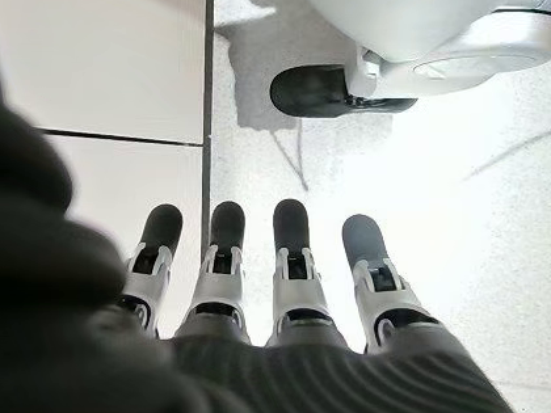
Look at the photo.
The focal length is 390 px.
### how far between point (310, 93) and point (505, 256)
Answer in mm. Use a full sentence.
As the crow flies, point (310, 93) to point (505, 256) is 320mm.

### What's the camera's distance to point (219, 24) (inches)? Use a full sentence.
Point (219, 24) appears at a camera distance of 20.8in.

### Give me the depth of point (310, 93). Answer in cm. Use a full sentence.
The camera is separated from point (310, 93) by 50.1cm.

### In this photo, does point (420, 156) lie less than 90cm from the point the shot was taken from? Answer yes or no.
Yes

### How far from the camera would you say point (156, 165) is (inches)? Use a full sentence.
The camera sees point (156, 165) at a depth of 14.0in.

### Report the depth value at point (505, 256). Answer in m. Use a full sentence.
In camera coordinates, point (505, 256) has a depth of 0.527m.

